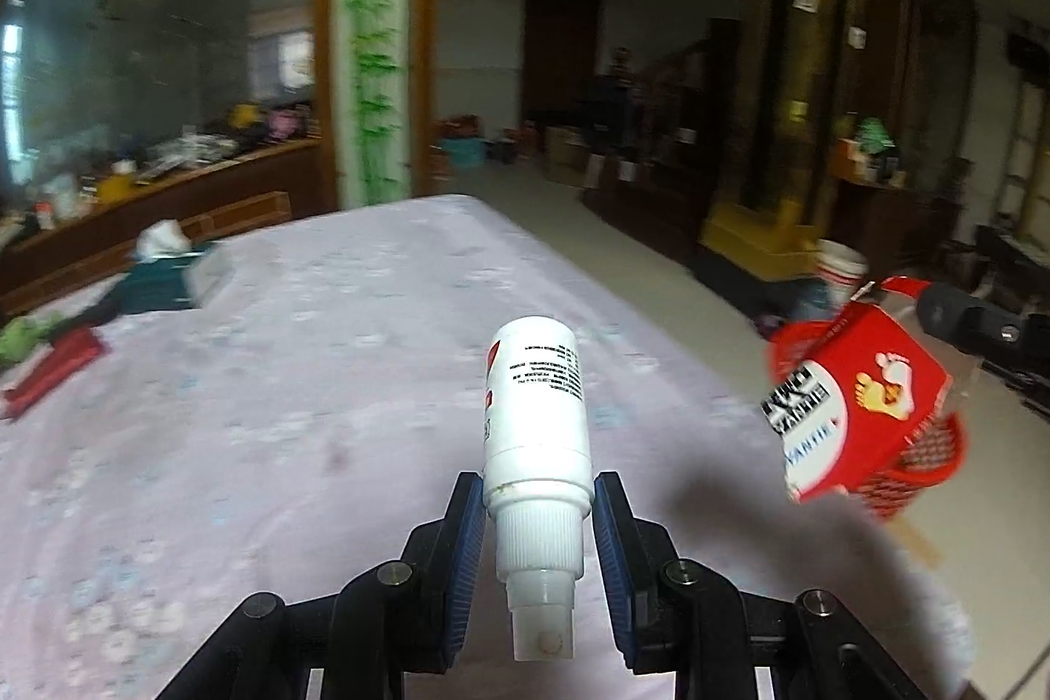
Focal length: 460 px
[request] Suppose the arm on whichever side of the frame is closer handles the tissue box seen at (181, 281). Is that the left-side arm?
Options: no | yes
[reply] yes
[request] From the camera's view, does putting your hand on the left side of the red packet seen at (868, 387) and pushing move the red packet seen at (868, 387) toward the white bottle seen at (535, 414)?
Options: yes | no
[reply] no
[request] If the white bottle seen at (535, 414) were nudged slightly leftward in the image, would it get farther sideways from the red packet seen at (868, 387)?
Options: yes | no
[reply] yes
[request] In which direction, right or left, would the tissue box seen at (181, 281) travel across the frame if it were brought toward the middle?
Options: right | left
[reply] right
